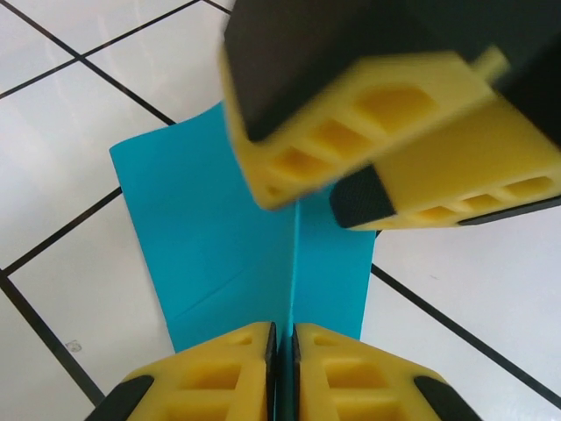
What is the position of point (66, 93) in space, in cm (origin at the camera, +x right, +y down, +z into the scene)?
(-11.8, -6.6, 19.1)

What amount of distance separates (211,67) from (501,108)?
173mm

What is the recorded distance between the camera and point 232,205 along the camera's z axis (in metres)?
0.153

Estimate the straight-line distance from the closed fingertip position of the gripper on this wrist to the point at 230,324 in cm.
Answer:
3.7

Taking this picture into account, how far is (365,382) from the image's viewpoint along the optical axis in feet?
0.237

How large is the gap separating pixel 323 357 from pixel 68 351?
9.8cm

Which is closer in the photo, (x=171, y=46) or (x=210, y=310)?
(x=210, y=310)

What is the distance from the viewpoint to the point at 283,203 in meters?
0.086

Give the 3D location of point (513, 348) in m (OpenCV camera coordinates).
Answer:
(0.086, 0.050, 0.126)

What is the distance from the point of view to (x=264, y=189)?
8.0 centimetres

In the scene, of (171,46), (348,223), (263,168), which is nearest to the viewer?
(263,168)

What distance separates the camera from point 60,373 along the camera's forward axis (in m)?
0.116

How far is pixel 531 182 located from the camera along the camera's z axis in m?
0.078

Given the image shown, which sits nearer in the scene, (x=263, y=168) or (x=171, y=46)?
(x=263, y=168)

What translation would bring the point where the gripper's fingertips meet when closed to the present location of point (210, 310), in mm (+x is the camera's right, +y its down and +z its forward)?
(-27, 2, 34)

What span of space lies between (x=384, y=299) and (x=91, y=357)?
0.355 ft

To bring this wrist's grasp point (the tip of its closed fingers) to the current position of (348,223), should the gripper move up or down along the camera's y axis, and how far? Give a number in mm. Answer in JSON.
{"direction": "up", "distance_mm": 31}

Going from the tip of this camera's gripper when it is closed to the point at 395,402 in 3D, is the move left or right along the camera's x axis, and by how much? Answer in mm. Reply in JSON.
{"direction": "right", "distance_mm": 18}

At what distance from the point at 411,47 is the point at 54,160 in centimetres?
17.5

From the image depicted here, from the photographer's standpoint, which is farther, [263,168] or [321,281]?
[321,281]

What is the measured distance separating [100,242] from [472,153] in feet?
0.449

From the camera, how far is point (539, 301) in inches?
5.36

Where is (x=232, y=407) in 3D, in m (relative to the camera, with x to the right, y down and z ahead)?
(-0.008, 0.032, 0.056)

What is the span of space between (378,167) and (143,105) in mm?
139

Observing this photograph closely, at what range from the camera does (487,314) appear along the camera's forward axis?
133 millimetres

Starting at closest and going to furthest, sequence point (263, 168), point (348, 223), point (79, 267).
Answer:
point (263, 168)
point (348, 223)
point (79, 267)

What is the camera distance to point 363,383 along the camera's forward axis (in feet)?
0.238
